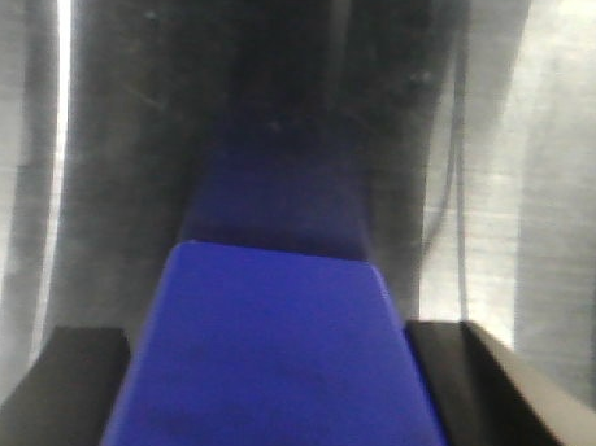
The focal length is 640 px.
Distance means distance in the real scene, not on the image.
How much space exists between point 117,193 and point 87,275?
0.068 feet

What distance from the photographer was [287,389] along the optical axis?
92 mm

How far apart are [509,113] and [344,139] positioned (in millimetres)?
33

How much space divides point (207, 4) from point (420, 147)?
52 mm

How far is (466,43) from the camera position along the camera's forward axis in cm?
12.7

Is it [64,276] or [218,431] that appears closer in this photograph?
[218,431]

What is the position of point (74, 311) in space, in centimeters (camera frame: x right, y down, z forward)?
(-5.0, 2.0, 14.5)

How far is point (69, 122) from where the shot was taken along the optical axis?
130 mm

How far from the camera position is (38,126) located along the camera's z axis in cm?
13.0

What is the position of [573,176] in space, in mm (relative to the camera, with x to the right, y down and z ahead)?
(57, -10, 137)

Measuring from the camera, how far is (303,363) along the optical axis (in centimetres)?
9.9

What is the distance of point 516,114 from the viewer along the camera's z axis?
0.13 m

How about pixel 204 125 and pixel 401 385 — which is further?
pixel 204 125

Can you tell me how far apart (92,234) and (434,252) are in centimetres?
7.5

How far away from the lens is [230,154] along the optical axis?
134mm

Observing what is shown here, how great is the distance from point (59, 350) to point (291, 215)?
5.8 centimetres

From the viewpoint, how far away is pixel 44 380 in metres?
0.09

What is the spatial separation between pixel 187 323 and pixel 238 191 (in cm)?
3.8

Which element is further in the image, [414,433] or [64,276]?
[64,276]

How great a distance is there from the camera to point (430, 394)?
0.10m

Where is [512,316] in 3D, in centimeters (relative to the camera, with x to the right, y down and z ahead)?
(4.8, 2.1, 14.9)
